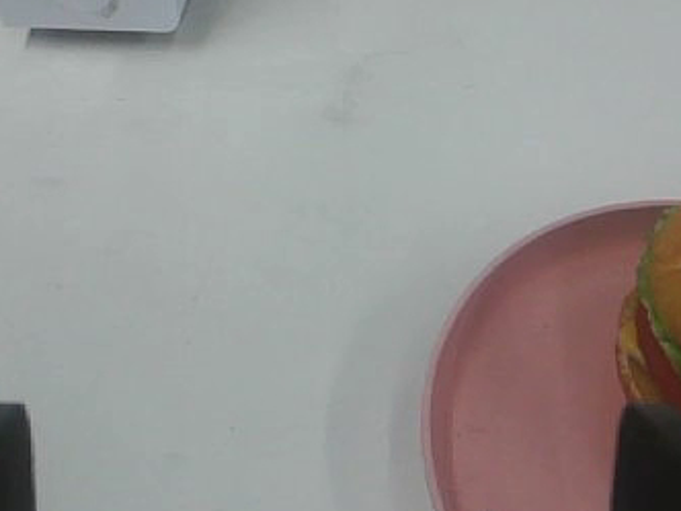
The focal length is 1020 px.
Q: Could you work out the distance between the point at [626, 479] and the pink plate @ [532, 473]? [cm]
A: I'd say 27.0 cm.
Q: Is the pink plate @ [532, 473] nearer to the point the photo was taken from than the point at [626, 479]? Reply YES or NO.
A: NO
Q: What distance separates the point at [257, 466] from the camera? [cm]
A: I'd say 38.7 cm.
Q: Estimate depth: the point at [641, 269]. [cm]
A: The depth is 36.2 cm.
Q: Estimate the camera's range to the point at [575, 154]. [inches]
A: It's about 19.1 in away.
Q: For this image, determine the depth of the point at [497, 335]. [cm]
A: Roughly 41.0 cm from the viewpoint.
